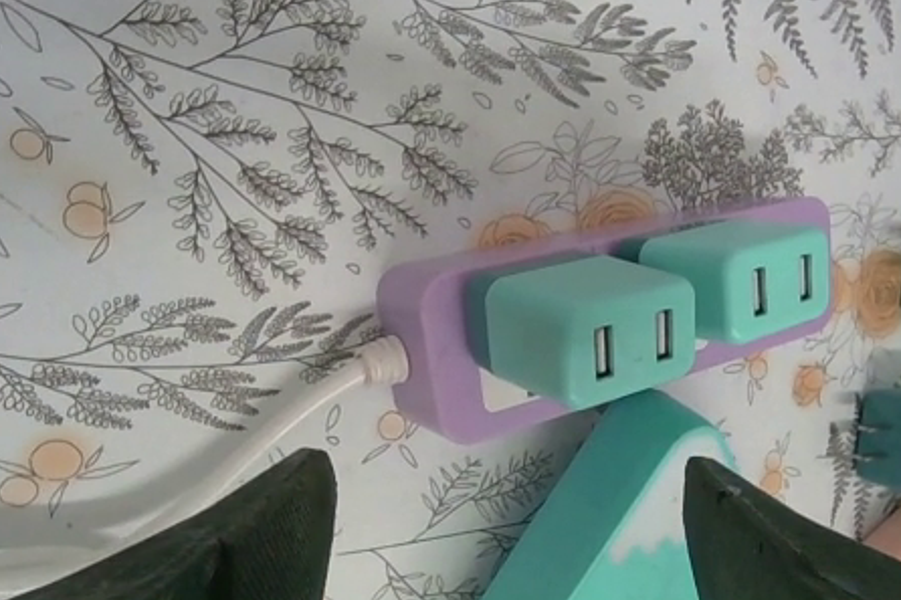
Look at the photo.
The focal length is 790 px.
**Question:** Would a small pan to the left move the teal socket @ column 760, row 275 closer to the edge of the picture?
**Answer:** Yes.

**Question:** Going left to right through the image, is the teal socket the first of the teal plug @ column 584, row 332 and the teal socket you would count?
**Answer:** No.

